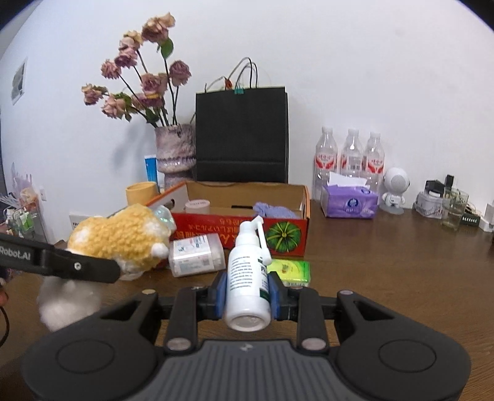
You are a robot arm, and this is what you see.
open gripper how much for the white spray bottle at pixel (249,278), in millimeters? 24 millimeters.
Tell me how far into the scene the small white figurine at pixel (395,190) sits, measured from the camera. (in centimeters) 55.6 centimeters.
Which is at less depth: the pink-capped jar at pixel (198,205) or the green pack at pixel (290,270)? The green pack.
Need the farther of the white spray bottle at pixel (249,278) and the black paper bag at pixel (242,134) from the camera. The black paper bag.
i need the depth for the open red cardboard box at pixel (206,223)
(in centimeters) 39.4 centimeters.
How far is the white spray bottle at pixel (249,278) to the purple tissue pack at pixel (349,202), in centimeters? 47.1 centimeters.
